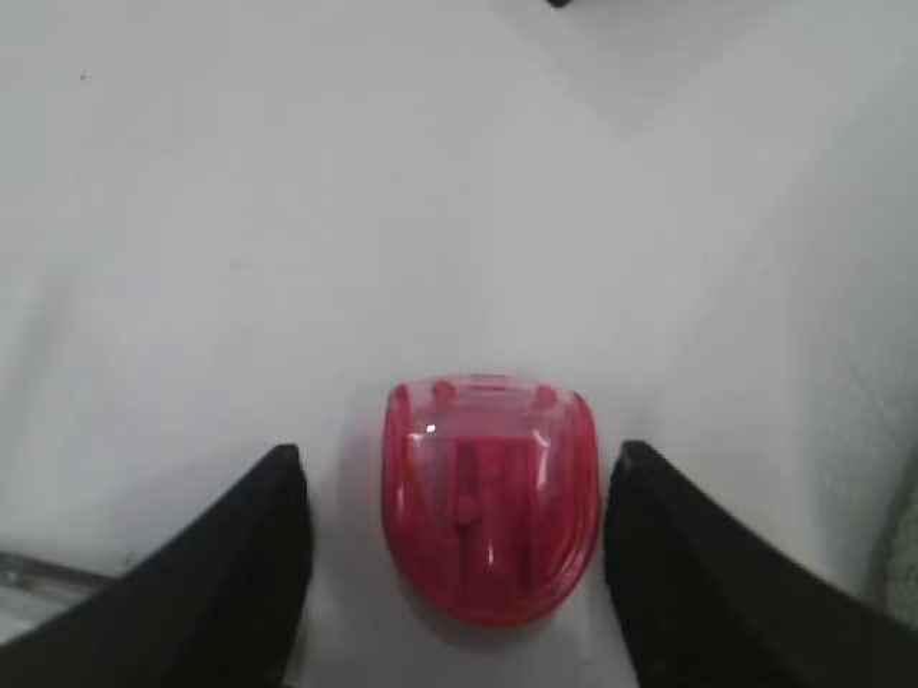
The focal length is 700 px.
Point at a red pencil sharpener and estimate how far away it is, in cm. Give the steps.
Pixel: (488, 502)
Edge pixels: (489, 376), (489, 627)
Span in the image = 627 − 376 = 251 px
True span ≈ 4.1 cm
Distance from the camera = focal length × true span ÷ span in the image = 700 × 4.1 ÷ 251 = 11.4 cm
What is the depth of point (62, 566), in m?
0.11
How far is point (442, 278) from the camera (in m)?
0.14
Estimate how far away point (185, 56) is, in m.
0.15
